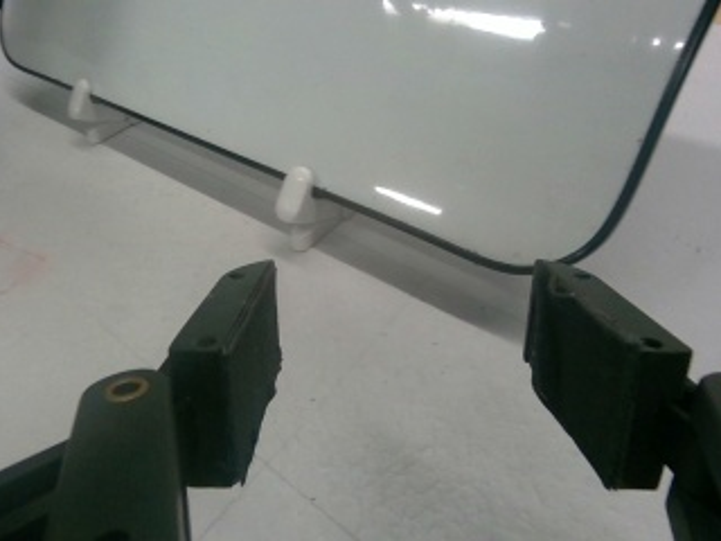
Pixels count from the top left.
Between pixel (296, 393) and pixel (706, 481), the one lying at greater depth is pixel (296, 393).
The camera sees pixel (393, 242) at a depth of 21cm.
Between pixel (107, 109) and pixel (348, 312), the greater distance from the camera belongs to pixel (107, 109).
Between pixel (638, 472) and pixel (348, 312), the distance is 13cm.
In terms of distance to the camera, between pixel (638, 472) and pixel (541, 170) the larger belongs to pixel (541, 170).
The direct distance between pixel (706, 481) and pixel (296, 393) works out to 13cm.
